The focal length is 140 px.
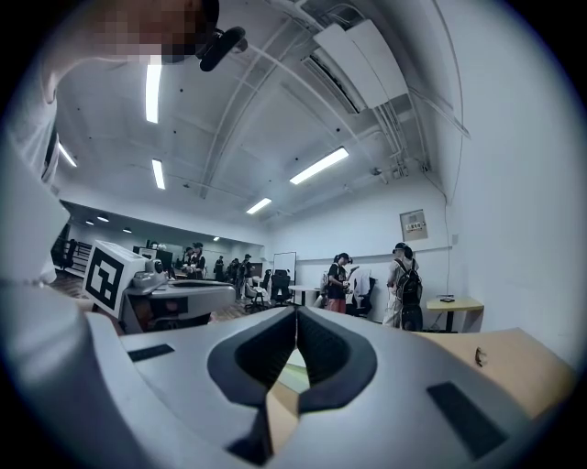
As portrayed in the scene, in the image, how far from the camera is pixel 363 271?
8.893 feet

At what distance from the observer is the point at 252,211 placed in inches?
162.29

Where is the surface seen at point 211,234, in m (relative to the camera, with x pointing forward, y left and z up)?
(4.551, 3.041, 0.057)

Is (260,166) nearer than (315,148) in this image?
No

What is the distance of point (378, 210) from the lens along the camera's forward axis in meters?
2.769

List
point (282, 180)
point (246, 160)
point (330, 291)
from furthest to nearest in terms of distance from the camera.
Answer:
1. point (282, 180)
2. point (246, 160)
3. point (330, 291)

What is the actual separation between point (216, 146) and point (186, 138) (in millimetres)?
756

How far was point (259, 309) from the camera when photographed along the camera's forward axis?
3478mm

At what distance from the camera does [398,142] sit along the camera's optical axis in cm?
176.2

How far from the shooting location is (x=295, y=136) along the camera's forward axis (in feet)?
7.567

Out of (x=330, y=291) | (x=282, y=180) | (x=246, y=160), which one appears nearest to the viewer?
(x=330, y=291)

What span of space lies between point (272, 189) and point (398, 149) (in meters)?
3.301

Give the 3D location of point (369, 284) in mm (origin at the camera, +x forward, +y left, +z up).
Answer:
(2432, -1430, -934)

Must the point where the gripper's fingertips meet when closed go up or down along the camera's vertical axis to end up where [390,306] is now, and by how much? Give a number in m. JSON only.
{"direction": "down", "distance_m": 0.985}

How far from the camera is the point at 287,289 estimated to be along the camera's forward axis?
11.860ft

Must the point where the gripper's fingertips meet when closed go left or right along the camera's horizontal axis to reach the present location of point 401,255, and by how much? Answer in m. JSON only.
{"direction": "right", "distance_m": 1.526}

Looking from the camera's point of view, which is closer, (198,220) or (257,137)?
(257,137)

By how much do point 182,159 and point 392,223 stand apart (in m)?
5.296

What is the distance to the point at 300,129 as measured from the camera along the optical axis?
7.044 ft

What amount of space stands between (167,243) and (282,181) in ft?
16.579

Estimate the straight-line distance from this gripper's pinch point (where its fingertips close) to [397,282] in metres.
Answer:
2.118

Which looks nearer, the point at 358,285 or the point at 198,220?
the point at 358,285

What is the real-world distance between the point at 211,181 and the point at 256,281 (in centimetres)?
361.9

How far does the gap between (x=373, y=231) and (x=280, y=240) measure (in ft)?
11.215

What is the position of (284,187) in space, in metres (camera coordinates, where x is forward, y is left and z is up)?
(3.875, 0.314, 1.431)

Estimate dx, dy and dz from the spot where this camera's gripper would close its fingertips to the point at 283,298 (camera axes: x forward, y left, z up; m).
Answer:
(3.501, 0.316, -1.644)

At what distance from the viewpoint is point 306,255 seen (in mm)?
4138
